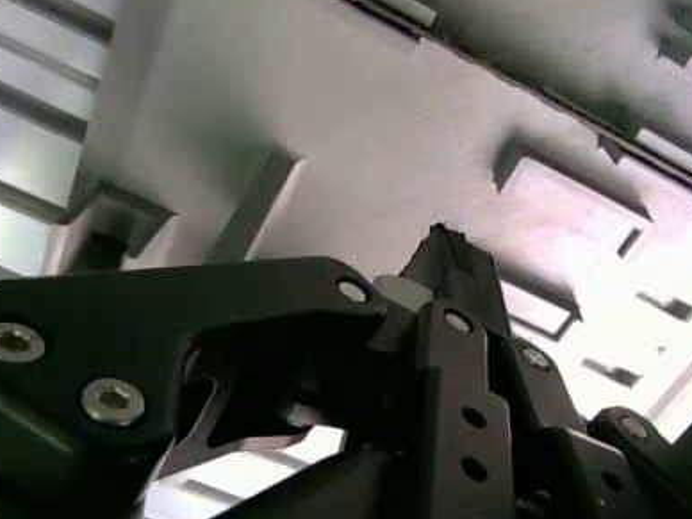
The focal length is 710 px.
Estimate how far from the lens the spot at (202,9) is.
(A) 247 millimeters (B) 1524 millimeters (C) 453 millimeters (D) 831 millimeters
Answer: (A)
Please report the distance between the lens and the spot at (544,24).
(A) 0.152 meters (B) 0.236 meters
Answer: (B)
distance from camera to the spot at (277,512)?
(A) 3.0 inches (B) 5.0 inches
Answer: (A)
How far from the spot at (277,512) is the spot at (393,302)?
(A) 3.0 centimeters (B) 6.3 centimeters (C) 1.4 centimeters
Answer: (B)
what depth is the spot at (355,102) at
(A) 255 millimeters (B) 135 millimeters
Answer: (A)
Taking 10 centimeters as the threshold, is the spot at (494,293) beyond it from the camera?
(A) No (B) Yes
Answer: (B)
